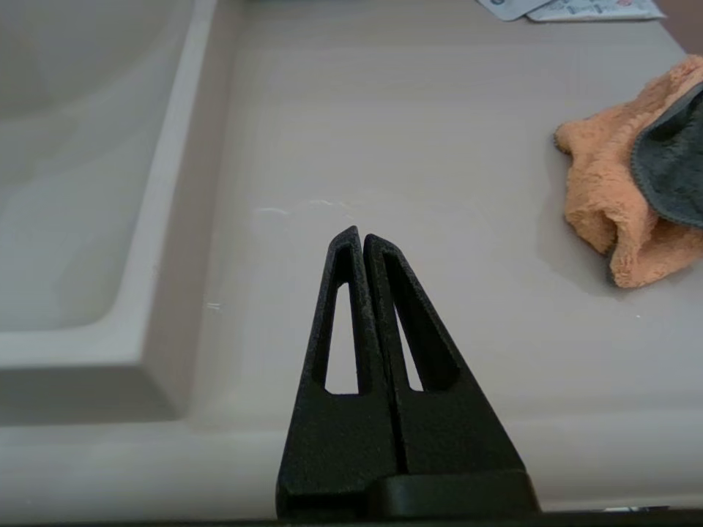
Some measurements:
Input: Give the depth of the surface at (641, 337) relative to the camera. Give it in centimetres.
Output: 24.5 cm
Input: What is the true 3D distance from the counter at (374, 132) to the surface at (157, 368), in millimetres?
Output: 215 mm
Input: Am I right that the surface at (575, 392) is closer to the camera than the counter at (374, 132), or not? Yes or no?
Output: Yes
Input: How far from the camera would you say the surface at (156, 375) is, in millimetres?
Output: 190 mm
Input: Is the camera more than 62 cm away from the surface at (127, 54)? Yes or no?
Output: No
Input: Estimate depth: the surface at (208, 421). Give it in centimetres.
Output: 21.9 cm
